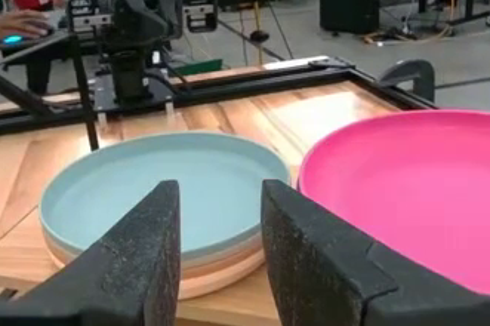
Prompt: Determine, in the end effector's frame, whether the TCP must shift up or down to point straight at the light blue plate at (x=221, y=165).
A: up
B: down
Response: B: down

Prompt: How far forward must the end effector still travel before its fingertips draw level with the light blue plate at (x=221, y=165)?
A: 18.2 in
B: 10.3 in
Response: B: 10.3 in

